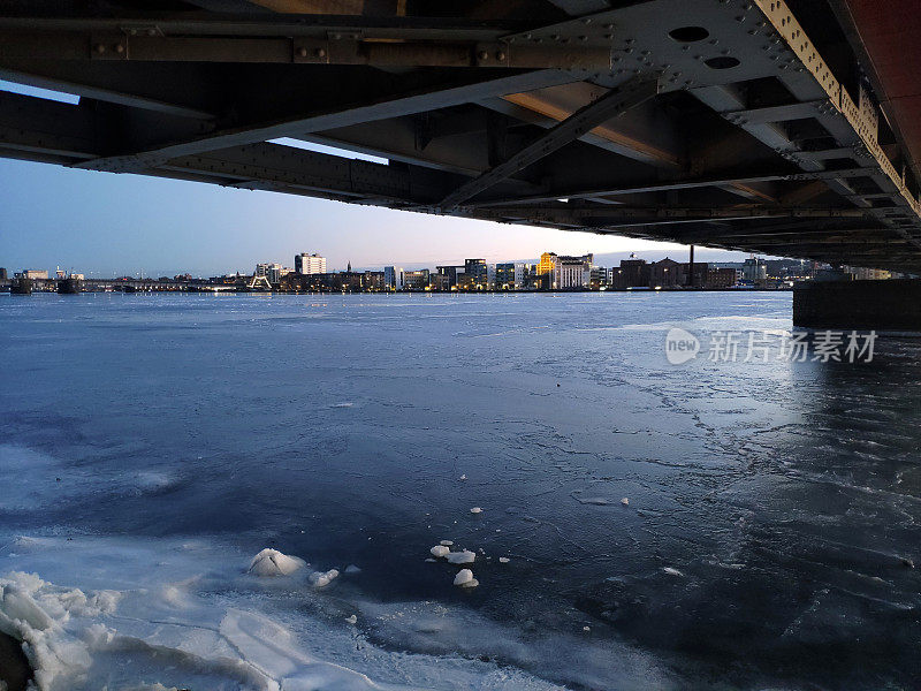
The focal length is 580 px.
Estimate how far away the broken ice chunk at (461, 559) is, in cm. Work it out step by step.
Endpoints: (447, 560), (476, 556)
Real size ≈ 24.4 cm
Size in the image = √((476 - 447)² + (560 - 556)²) = 29 px
Depth = focal length · real size / size in the image = 580 · 24.4 / 29 = 488.0 cm
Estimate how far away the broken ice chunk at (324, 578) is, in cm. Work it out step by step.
Endpoints: (308, 579), (339, 573)
Real size ≈ 24.0 cm
Size in the image = √((339 - 308)² + (579 - 573)²) = 32 px
Depth = focal length · real size / size in the image = 580 · 24.0 / 32 = 435.0 cm
